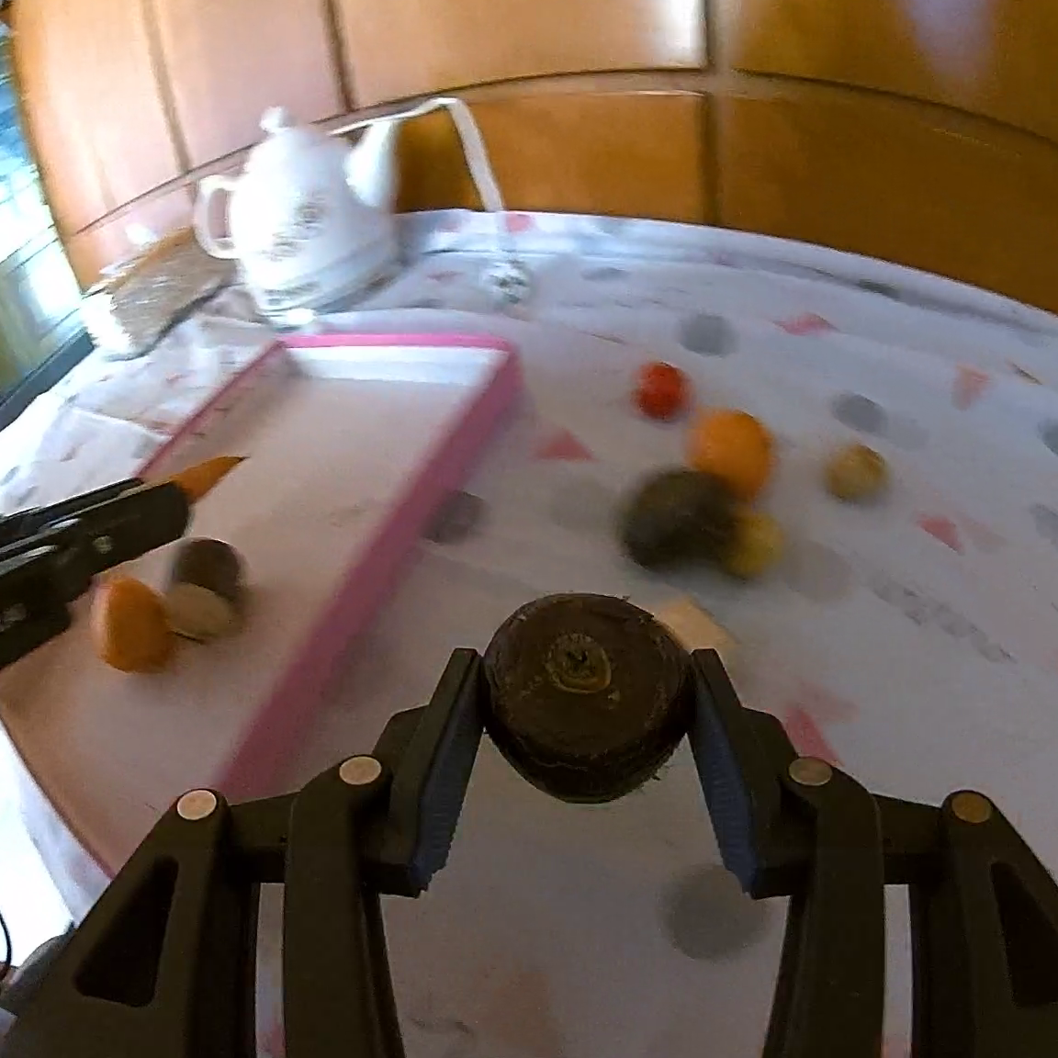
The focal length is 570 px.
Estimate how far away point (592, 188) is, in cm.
43.8
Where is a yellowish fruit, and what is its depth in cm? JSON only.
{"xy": [756, 540], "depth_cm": 20.0}
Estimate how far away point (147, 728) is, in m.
0.170
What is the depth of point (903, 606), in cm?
19.7
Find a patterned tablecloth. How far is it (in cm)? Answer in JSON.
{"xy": [1009, 532], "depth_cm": 21.4}
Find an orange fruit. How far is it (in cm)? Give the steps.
Location: (733, 444)
Endpoints: (695, 422), (771, 476)
Size in the image = √((771 - 695)² + (476 - 422)²) = 93 px
Physical size ≈ 3.9 cm
Depth = focal length · physical size / size in the image = 570 · 3.9 / 93 = 23.9 cm
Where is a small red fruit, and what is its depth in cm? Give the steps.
Location: (660, 390)
Endpoints: (658, 421), (666, 362)
Size in the image = √((666 - 658)² + (421 - 362)²) = 60 px
Physical size ≈ 3.0 cm
Depth = focal length · physical size / size in the image = 570 · 3.0 / 60 = 28.5 cm
